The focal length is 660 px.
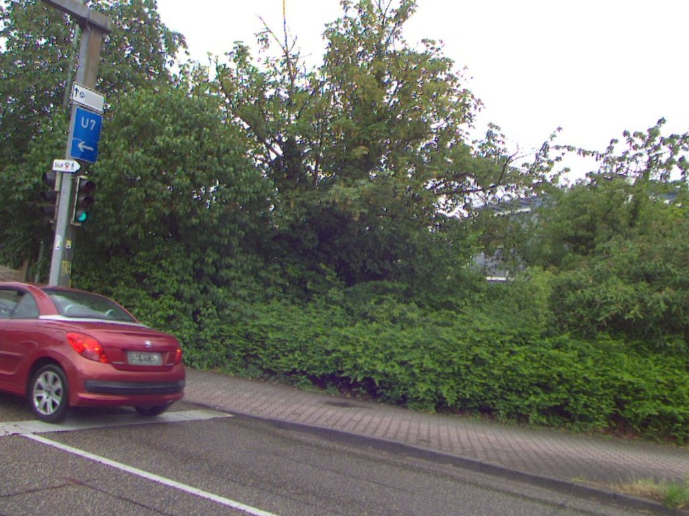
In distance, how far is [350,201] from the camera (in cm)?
1198

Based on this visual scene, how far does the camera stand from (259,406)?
9.72m

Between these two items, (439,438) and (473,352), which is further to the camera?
(473,352)

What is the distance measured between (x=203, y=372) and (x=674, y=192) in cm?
1145

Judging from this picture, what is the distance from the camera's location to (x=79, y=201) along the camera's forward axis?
12.2 meters

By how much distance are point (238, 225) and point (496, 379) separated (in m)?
5.85

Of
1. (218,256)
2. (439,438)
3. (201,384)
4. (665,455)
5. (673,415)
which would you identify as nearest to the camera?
(201,384)

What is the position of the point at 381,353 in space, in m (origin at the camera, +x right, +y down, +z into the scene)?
(0.66, 1.69, 11.97)

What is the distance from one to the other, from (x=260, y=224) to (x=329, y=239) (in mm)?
1660

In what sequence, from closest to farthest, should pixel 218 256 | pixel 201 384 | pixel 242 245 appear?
pixel 201 384 → pixel 218 256 → pixel 242 245

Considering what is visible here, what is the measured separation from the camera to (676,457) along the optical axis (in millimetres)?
10009

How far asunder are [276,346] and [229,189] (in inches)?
118

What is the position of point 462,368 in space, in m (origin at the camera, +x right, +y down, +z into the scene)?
(2.09, 1.88, 11.61)

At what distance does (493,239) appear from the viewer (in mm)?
16847

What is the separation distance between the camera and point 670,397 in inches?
453

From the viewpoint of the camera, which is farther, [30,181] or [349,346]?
[30,181]

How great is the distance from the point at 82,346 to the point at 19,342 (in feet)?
3.02

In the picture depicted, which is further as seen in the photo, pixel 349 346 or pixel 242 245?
pixel 242 245

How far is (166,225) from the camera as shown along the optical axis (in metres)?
13.0

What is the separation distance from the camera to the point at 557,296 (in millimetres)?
12608

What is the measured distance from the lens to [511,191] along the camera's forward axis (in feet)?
53.8

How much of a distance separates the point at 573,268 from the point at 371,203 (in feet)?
17.3

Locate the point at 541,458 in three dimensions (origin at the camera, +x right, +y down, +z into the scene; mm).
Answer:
(2519, 2463, 8303)
